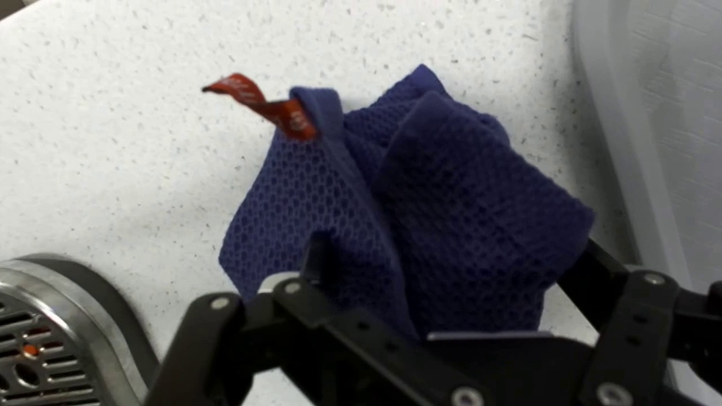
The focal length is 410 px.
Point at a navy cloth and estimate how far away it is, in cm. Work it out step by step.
Location: (457, 229)
Edge pixels: (263, 166), (586, 239)
Span in pixels = √((586 − 263)² + (239 − 166)²) = 331 px
Real span ≈ 11.3 cm
Depth = focal length × real span / span in pixels = 410 × 11.3 / 331 = 14.0 cm
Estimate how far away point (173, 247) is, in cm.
25.4
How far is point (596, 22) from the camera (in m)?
0.147
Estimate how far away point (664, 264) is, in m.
0.173
